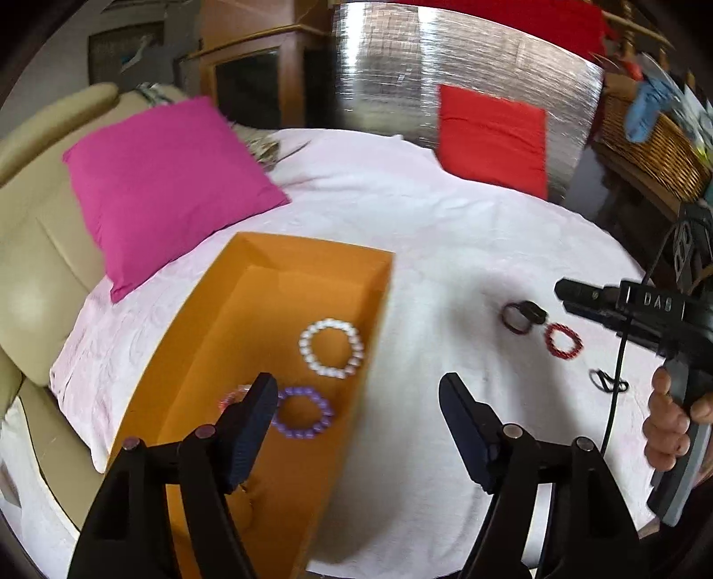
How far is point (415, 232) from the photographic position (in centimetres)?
44.3

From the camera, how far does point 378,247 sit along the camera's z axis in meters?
0.409

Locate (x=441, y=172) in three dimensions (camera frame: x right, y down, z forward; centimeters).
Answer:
(21.7, -33.9, 61.1)

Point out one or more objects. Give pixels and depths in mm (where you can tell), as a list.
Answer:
- orange box (214,312): 302 mm
- white bead bracelet (331,348)
- cream sofa (31,250)
- purple bead bracelet (303,412)
- red cushion (490,134): 688 mm
- wicker basket (646,152)

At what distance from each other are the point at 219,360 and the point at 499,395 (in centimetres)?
30.7

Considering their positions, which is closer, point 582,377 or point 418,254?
point 582,377

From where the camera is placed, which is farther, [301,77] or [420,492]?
[301,77]

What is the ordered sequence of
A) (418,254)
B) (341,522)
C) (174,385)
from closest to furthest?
(341,522) < (174,385) < (418,254)

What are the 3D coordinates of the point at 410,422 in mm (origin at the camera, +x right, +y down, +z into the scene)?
(51, 109, 238)

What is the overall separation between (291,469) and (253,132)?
0.879 metres

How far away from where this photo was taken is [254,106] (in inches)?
28.95

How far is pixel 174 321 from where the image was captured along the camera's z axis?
23.7 centimetres

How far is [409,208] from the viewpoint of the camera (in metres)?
0.505

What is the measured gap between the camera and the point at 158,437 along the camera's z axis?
8.50 inches

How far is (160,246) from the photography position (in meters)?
0.362

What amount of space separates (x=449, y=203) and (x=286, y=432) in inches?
20.70

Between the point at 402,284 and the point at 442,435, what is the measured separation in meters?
0.198

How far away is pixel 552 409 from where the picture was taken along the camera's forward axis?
232 mm
